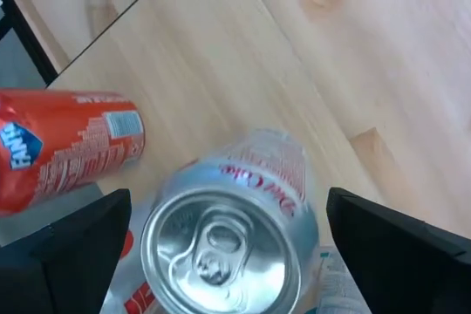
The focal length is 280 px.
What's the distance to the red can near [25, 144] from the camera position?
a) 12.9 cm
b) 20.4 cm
a) 12.9 cm

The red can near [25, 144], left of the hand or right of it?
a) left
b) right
a) left

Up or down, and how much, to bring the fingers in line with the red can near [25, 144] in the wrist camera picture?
1.6 cm up

